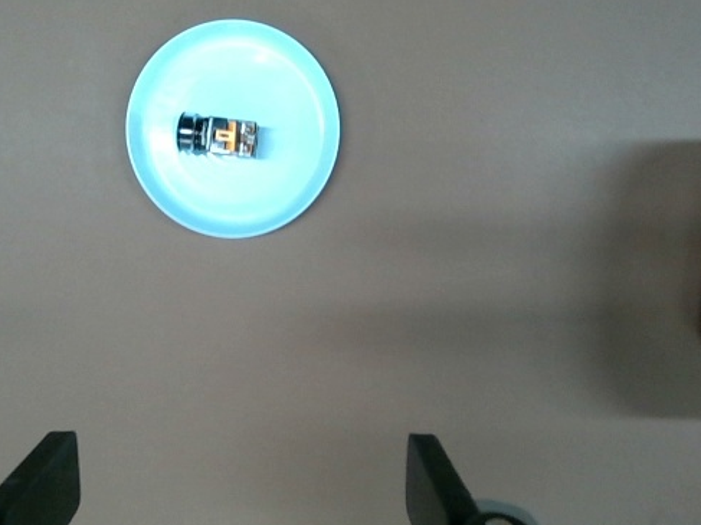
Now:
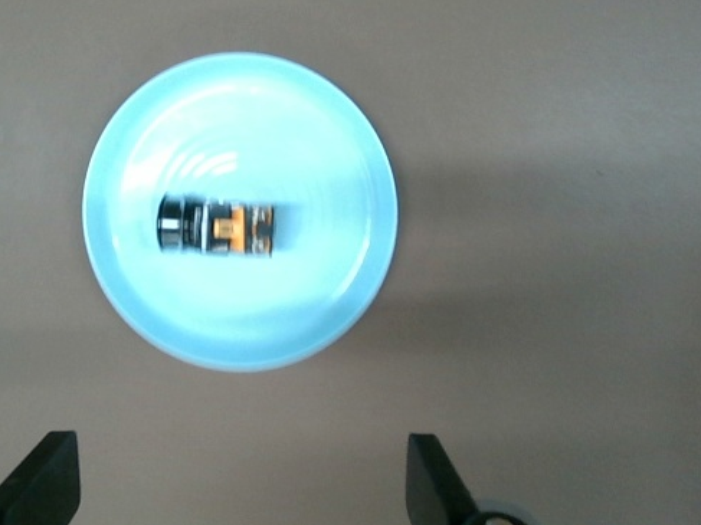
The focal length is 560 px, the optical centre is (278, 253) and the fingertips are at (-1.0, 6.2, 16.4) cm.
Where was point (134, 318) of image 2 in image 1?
[157, 198]
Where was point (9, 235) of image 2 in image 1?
[72, 138]
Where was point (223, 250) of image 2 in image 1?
[221, 151]
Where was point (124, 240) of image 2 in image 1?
[153, 145]
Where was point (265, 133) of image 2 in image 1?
[254, 76]
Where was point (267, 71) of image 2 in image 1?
[258, 33]
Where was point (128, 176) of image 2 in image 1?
[158, 101]
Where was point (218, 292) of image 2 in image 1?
[215, 184]
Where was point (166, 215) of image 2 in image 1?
[183, 125]
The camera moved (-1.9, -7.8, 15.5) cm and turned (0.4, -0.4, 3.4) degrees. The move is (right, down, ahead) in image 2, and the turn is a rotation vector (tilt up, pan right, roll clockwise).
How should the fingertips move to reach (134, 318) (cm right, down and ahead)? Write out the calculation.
In image 1: (157, 198)
Lens distortion: small
Corrected for the turn = (157, 198) rotated by (-0.4, 0.4, -3.4) degrees = (158, 209)
Parallax in y = 209 - 318 = -109 px
Pixels from centre = 209 - 253 = -44 px
Depth = (focal length × move down - pixels from centre × move ahead) / parallax = (560 × (-7.8) - (-44) × 15.5) / (-109) = (-4368 - (-682)) / (-109) = -3686 / (-109) = 33.8 cm
Right of the camera = (x - centre x) × depth / focal length = (134 - 278) × 33.8 / 560 = -8.7 cm
Down from the camera = (y - centre y) × depth / focal length = (318 - 253) × 33.8 / 560 = 3.9 cm
Offset = (right, down, depth) - fingertips = (-8.7, 3.9, 33.8) - (-1.0, 6.2, 16.4) = (-7.7, -2.3, 17.4) cm
Between the fingers? no
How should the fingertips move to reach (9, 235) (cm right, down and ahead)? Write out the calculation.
In image 1: (72, 138)
Lens distortion: small
Corrected for the turn = (72, 138) rotated by (-0.4, 0.4, -3.4) degrees = (70, 155)
Parallax in y = 155 - 235 = -80 px
Pixels from centre = 155 - 253 = -98 px
Depth = (focal length × move down - pixels from centre × move ahead) / parallax = (560 × (-7.8) - (-98) × 15.5) / (-80) = (-4368 - (-1519)) / (-80) = -2849 / (-80) = 35.6 cm
Right of the camera = (x - centre x) × depth / focal length = (9 - 278) × 35.6 / 560 = -17.1 cm
Down from the camera = (y - centre y) × depth / focal length = (235 - 253) × 35.6 / 560 = -1.1 cm
Offset = (right, down, depth) - fingertips = (-17.1, -1.1, 35.6) - (-1.0, 6.2, 16.4) = (-16.1, -7.3, 19.2) cm
Between the fingers? no
